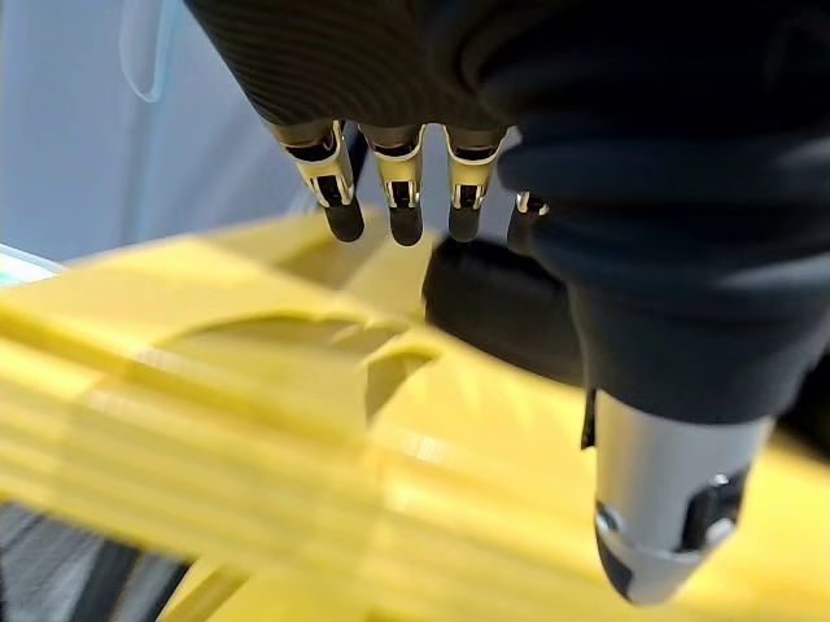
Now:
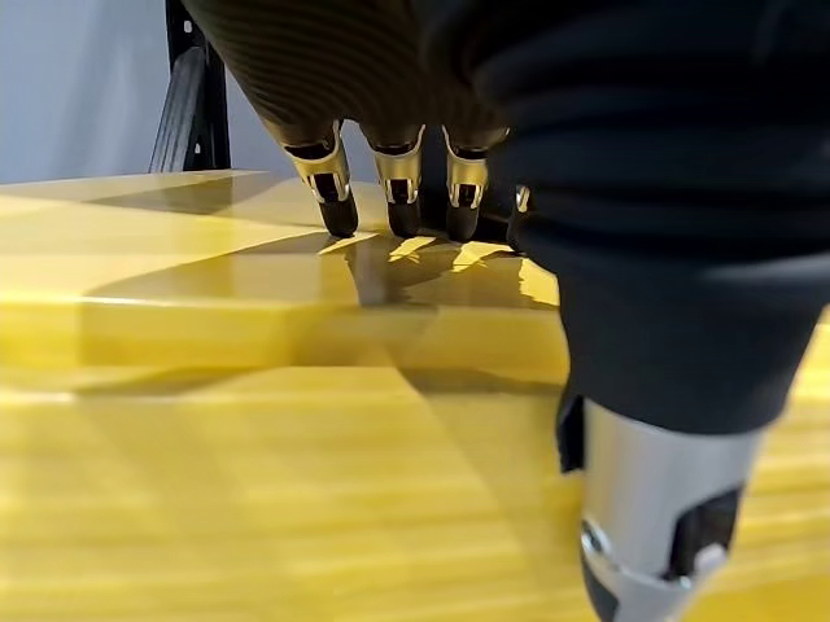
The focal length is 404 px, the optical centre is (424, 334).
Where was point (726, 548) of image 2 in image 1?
on the gripper
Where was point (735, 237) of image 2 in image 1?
on the gripper
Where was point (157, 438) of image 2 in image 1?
[307, 456]
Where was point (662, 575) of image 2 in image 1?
on the gripper
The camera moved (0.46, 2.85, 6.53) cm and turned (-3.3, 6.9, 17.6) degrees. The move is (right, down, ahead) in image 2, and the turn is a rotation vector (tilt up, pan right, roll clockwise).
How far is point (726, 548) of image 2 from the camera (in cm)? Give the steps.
In image 1: it moves with the camera, so can't triangulate
Estimated depth ≈ 6.8 cm
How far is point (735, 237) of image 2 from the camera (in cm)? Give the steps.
In image 1: it moves with the camera, so can't triangulate
Estimated depth ≈ 4.8 cm
